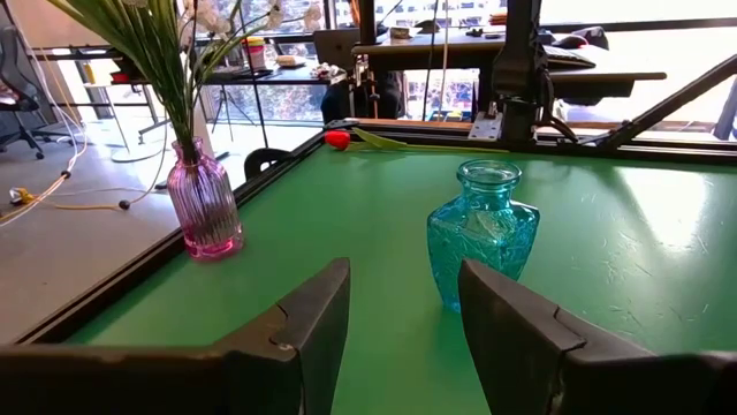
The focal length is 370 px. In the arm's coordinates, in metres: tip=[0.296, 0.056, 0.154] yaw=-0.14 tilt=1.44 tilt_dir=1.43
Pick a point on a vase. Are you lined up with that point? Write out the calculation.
Vase: at (481, 226)
Spot straight below the gripper: below the image
Offset right in the image ≈ 0.068 m
Offset up in the image ≈ 0.150 m
Image right, in the arm's axes = (cos(yaw), sin(yaw)) = (cos(-0.14), sin(-0.14)) = (0.990, -0.140)
Image up, in the arm's axes = (-sin(yaw), cos(yaw)) = (0.140, 0.990)
Move = offset right × image right + offset up × image up = 0.068 × (0.990, -0.140) + 0.150 × (0.140, 0.990) = (0.088, 0.139) m
Target = tip + move = (0.296, 0.056) + (0.088, 0.139) = (0.384, 0.195) m
Distance to move = √(0.088² + 0.139²) = 0.165 m
Lined up (within 0.02 m)? 0.165 ≥ 0.02, so no
